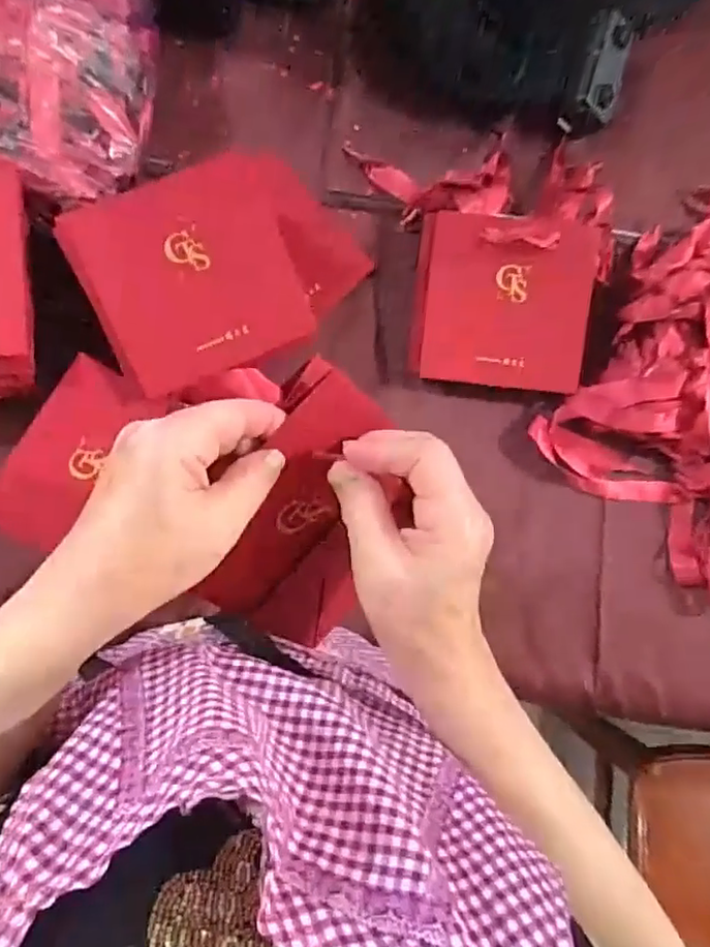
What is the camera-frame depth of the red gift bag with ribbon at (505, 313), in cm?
55.7
